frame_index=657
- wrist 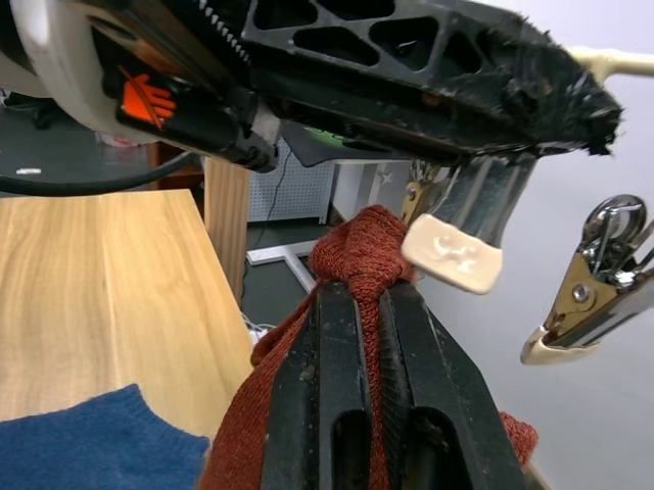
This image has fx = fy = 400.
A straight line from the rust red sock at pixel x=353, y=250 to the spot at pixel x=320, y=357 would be 2.9 centimeters long.
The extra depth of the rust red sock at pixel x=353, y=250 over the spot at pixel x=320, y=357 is 2.2 centimeters.
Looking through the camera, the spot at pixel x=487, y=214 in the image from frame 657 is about 9.0 centimeters away.
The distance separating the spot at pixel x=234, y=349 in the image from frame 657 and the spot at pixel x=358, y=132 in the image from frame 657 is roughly 27.0 centimeters.
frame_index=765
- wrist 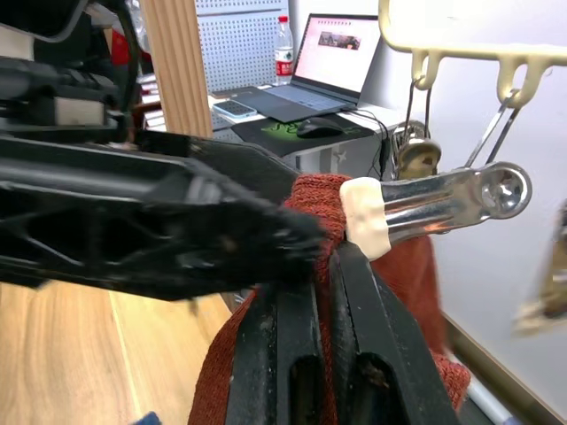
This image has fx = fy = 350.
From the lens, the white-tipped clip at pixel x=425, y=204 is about 10.6 centimeters away.
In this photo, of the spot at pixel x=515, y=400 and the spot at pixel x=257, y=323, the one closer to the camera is the spot at pixel x=257, y=323.
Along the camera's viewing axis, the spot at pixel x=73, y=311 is 35.4 centimeters out.
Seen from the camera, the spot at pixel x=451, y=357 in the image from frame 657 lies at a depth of 6.8 centimeters.
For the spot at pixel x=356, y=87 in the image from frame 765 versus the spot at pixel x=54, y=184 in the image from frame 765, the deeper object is the spot at pixel x=356, y=87 in the image from frame 765.
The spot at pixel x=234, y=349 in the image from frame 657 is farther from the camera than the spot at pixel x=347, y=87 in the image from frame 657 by 24.1 centimeters.
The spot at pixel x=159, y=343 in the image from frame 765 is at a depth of 32.0 centimeters.
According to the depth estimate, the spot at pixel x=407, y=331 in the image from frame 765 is 6.5 centimeters from the camera.
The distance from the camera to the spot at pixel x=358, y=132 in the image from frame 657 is 9.6 centimeters.
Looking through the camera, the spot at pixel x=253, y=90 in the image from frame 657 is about 9.2 centimeters away.
